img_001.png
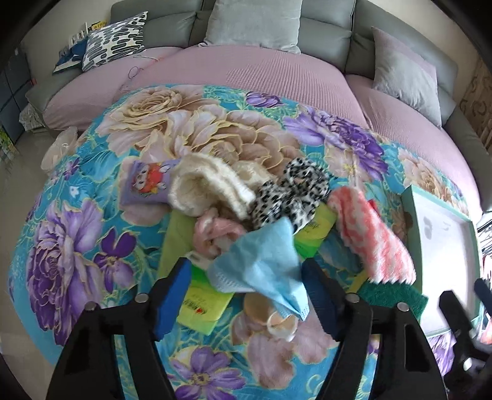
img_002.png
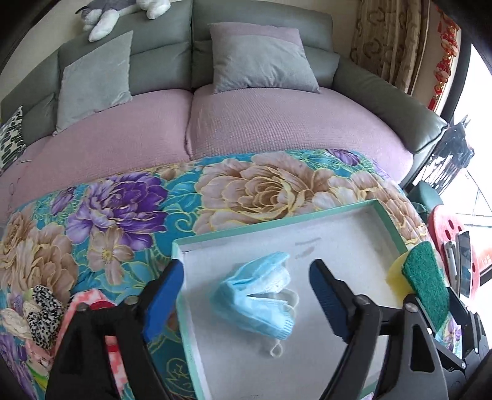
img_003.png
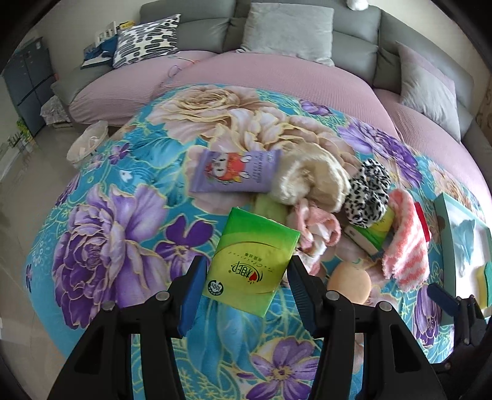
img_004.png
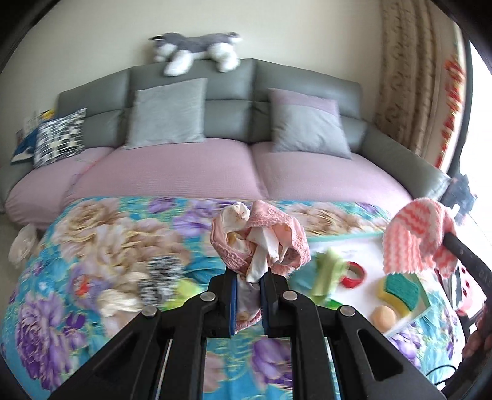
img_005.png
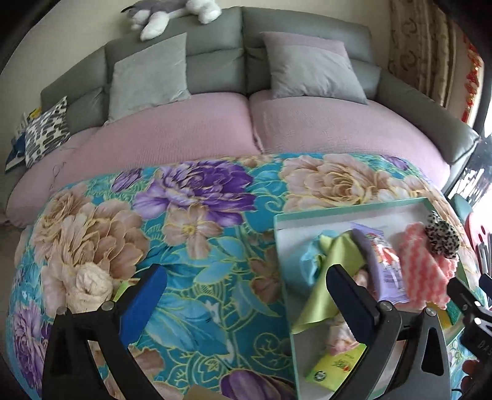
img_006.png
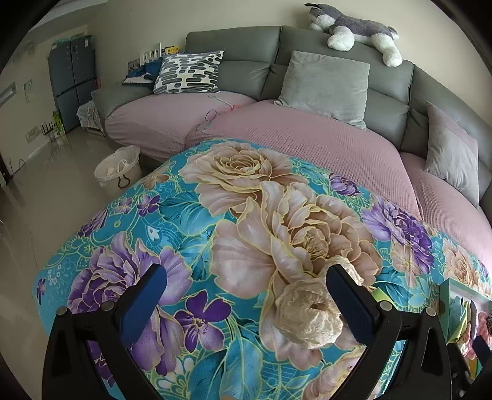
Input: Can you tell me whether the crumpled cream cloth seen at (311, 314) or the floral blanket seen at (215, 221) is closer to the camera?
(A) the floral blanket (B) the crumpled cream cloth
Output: (B)
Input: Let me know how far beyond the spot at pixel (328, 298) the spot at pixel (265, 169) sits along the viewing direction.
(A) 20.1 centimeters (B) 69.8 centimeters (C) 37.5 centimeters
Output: (A)
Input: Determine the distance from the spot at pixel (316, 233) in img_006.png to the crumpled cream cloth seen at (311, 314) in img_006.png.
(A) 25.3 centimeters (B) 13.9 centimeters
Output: (B)
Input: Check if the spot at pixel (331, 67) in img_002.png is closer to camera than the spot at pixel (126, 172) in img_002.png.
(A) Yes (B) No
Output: (B)
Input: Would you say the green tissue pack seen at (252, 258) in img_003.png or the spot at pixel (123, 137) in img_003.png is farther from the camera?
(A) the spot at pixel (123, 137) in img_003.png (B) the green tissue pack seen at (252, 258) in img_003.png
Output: (A)
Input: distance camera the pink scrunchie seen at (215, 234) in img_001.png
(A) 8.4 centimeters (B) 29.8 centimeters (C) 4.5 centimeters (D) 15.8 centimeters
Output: (D)
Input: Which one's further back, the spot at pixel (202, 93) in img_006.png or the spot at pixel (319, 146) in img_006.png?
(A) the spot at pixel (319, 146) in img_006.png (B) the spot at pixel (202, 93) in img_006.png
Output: (B)
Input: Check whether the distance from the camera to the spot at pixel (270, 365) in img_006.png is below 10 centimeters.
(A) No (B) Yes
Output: (A)
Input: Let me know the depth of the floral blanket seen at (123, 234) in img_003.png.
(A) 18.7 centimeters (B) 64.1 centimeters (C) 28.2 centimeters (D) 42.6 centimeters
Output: (A)
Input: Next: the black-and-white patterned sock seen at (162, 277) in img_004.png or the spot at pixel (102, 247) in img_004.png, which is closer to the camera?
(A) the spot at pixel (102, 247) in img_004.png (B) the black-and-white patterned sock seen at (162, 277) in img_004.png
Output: (B)
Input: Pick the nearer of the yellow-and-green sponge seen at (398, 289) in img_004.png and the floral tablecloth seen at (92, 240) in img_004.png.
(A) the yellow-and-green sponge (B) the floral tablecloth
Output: (A)
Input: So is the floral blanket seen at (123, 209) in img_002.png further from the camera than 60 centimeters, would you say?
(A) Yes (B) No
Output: (B)
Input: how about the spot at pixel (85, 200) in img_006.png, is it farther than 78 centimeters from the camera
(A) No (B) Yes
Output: (B)
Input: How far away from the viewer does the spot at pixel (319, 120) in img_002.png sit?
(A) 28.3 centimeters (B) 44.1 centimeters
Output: (B)
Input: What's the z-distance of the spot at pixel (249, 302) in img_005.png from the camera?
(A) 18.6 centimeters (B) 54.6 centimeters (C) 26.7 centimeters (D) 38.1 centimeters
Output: (A)
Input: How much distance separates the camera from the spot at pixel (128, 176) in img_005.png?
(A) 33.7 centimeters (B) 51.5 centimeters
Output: (A)
